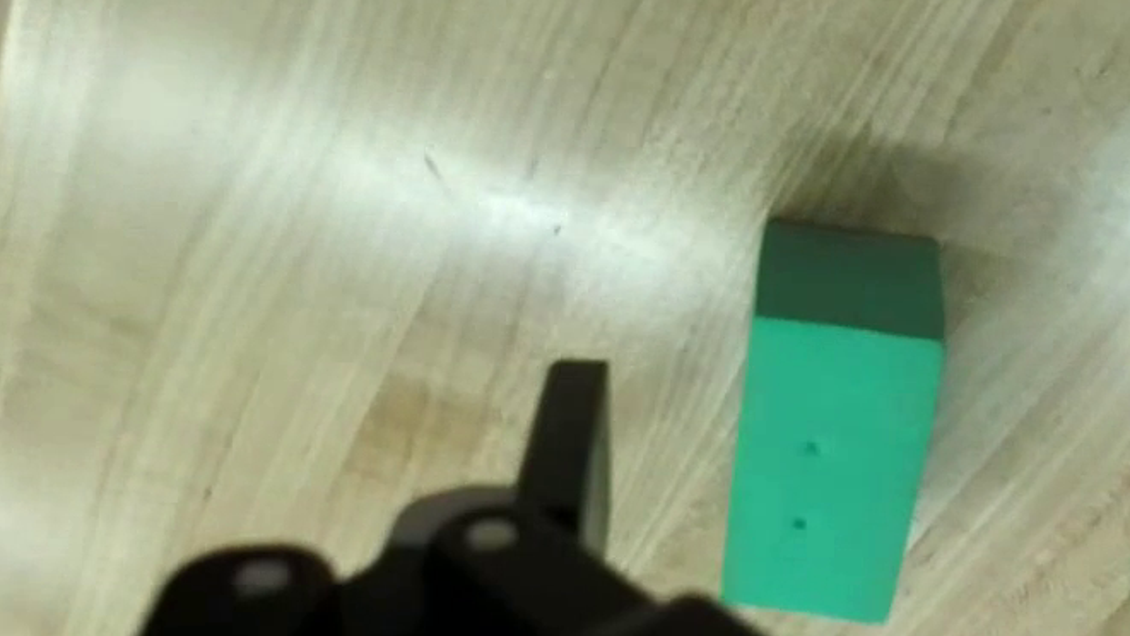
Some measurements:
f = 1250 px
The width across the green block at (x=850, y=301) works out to 4 cm.
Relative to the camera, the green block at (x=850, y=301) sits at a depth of 24 cm.
